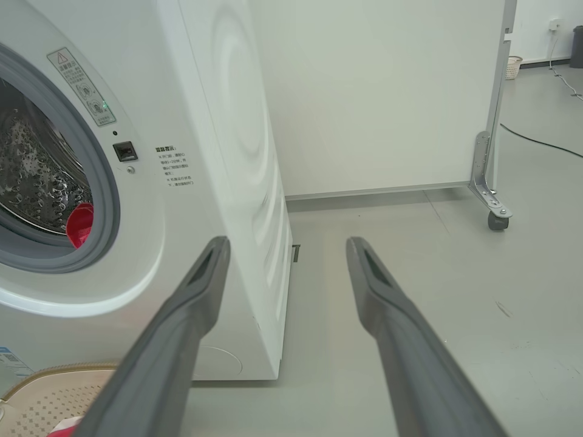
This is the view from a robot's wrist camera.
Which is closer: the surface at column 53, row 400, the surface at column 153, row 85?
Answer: The surface at column 153, row 85.
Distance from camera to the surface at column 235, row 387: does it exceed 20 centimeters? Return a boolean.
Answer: True
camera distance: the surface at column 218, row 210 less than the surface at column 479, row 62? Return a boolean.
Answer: True
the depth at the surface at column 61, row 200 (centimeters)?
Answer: 46.9 centimeters.
